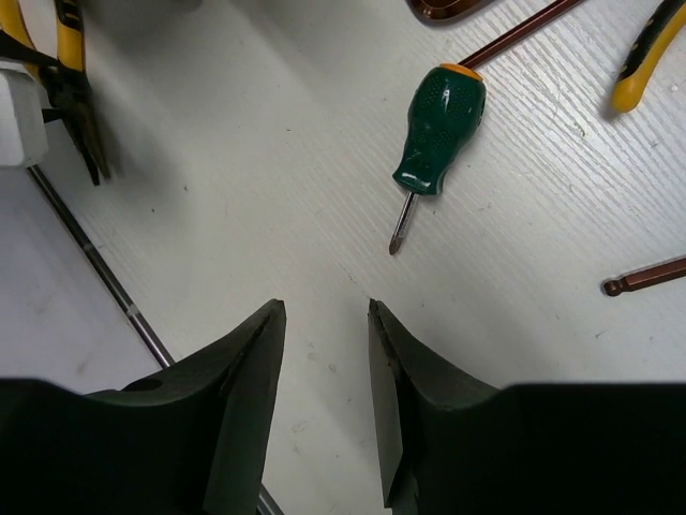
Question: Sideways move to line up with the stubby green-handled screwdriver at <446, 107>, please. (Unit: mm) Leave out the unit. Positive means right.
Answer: 52

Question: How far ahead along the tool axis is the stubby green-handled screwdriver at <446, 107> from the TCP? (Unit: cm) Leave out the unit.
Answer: 9.4

